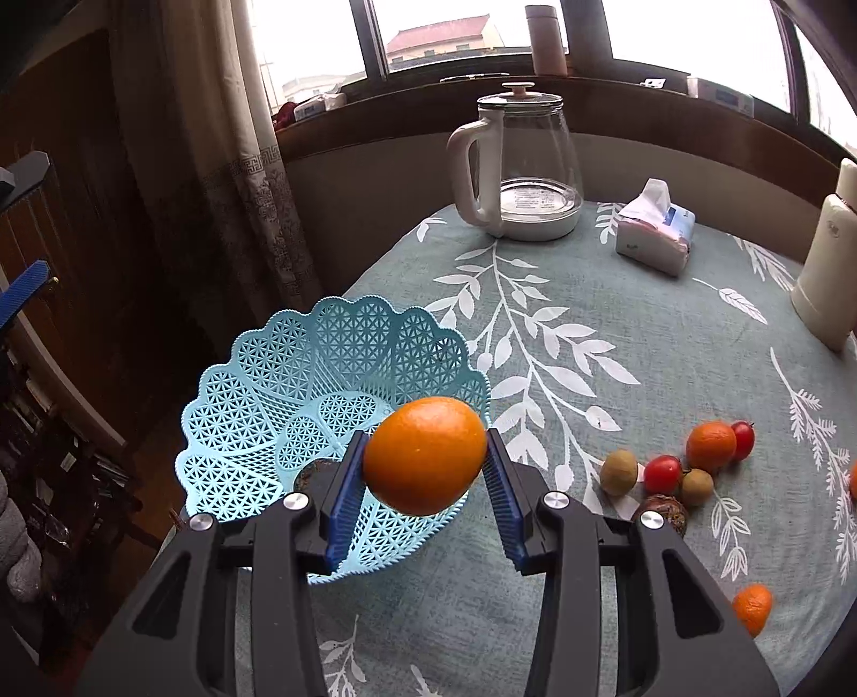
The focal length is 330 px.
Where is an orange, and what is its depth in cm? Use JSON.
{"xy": [423, 455], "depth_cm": 9.4}
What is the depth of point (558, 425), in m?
0.218
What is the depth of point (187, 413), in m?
0.192
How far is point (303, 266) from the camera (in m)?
0.936
